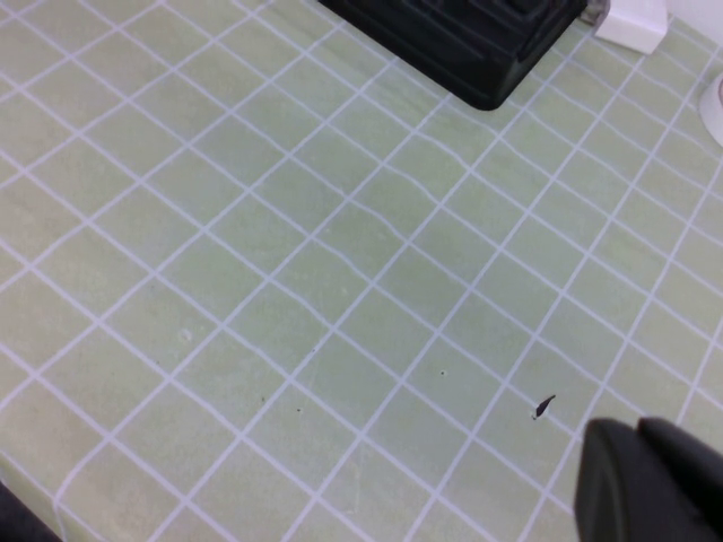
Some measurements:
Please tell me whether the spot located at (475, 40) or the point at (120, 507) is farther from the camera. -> the spot located at (475, 40)
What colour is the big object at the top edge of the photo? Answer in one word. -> Black
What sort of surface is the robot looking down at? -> It is a flat, pale green surface marked with a grid of light lines.
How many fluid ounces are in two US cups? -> 16 fluid ounces
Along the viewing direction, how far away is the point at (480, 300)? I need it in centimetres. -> 42.5 cm
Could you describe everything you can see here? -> The view looks down on a pale green surface covered with a grid of light lines. A large black object sits at the top, with a white item beside it and part of a round white item at the right edge. A small dark fleck lies toward the lower right, and dark, blurry gripper parts show in the bottom corner.
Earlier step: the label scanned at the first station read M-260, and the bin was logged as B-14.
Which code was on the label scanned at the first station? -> The label scanned at the first station read M-260.
